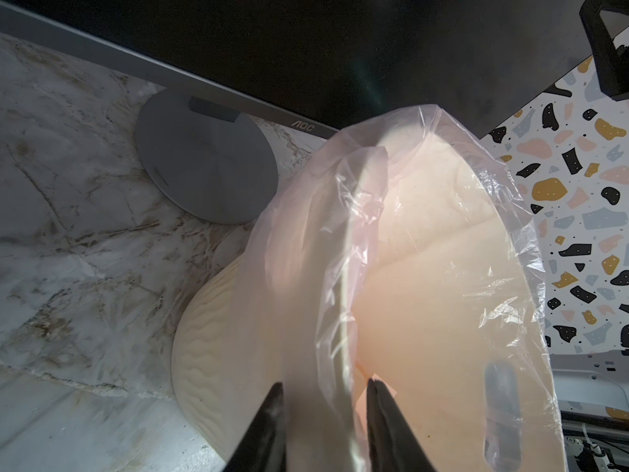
Depth reading at point (x=144, y=233)?
A: 317mm B: 58mm C: 181mm D: 103mm
A: 317mm
Report the depth value at point (x=444, y=437).
A: 507mm B: 242mm
B: 242mm
Give me the direct distance from point (x=444, y=437) to point (x=144, y=233).
A: 562mm B: 254mm C: 378mm D: 171mm
C: 378mm
What depth would a depth sensor at the camera report for point (x=433, y=17)?
A: 93mm B: 133mm C: 191mm D: 274mm
C: 191mm
